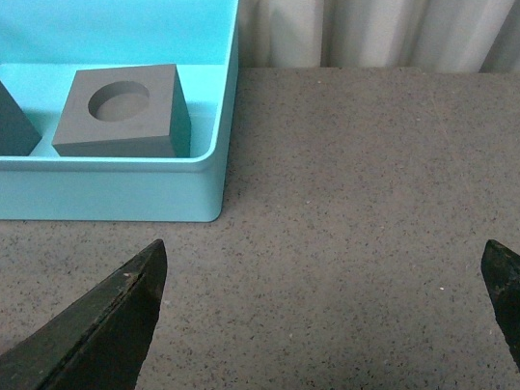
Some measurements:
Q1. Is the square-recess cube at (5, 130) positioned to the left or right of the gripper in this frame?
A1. Left.

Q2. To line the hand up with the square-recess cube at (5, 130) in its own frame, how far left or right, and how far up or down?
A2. Left 10.6 in / down 3.1 in.

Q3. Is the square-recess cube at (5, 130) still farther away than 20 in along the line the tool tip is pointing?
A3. No.

